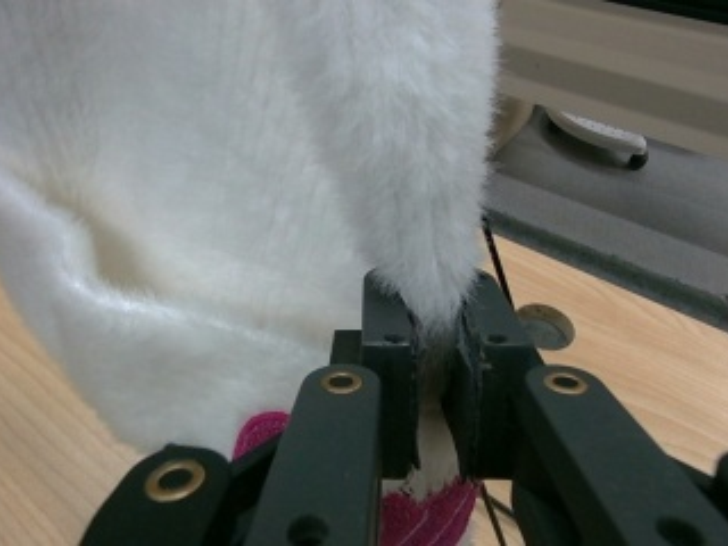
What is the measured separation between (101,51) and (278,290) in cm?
8.3

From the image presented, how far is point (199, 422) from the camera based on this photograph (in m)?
0.165

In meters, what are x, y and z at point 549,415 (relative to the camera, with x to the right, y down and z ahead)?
(0.024, 0.019, 0.064)

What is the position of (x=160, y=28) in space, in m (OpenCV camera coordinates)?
(-0.051, -0.061, 0.125)

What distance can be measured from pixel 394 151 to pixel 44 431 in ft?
1.116

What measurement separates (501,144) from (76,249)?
5.783 feet

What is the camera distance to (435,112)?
0.086m

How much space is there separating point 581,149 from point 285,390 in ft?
6.150

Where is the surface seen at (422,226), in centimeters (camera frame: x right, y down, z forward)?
(1.1, -0.9, 9.3)

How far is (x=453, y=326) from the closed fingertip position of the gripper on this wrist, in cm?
1.7

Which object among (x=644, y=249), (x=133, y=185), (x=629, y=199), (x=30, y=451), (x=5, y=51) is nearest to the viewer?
(x=5, y=51)

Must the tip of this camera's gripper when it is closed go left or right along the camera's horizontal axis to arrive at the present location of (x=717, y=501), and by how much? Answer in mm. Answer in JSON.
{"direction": "right", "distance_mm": 26}

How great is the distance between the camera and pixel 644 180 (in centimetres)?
161.8

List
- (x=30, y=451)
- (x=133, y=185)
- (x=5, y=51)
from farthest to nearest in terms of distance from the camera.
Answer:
(x=30, y=451), (x=133, y=185), (x=5, y=51)

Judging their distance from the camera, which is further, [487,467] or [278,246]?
[278,246]

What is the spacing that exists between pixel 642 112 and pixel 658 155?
2.199 ft

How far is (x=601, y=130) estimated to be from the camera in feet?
5.393

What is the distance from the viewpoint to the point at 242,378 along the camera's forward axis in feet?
0.508

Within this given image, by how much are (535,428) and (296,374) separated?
0.092 metres

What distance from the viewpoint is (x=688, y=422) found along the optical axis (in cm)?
33.2

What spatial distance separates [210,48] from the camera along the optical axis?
121mm

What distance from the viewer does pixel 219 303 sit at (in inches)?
6.44

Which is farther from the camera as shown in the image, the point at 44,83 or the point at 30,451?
the point at 30,451

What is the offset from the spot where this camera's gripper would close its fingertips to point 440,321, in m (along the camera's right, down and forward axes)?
(0.002, 0.003, -0.014)

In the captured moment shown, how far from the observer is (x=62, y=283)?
0.154 meters

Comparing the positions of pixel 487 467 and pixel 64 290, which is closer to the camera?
pixel 487 467

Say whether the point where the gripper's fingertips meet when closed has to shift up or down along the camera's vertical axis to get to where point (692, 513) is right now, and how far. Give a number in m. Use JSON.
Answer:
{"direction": "down", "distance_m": 0.017}
